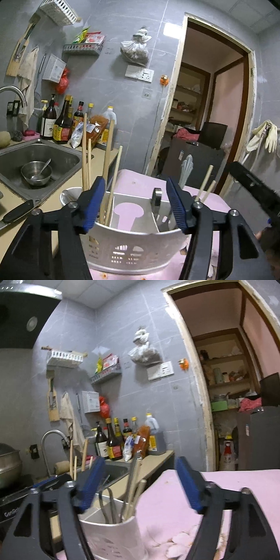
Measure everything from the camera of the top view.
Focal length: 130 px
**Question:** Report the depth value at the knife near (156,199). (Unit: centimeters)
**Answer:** 16.7 cm

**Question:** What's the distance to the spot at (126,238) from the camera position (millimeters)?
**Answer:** 110 mm

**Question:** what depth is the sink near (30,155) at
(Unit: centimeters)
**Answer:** 49.1 cm

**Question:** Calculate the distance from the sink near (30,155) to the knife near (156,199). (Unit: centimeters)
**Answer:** 65.4 cm

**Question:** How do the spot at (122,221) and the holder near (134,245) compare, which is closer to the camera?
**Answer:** the holder near (134,245)

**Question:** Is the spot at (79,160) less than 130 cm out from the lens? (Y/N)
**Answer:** Y

